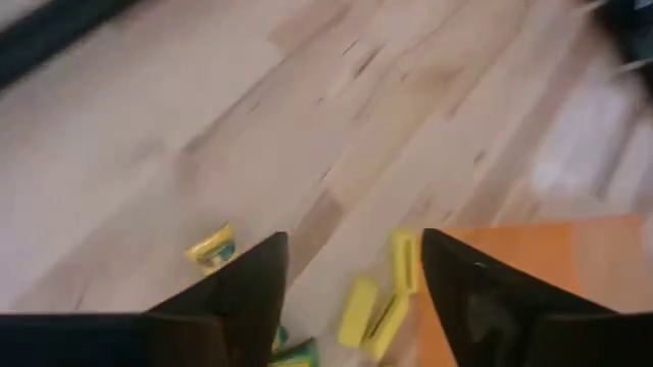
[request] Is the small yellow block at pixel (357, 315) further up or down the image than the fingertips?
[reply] down
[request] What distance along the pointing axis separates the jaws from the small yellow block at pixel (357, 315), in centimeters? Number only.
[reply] 12.3
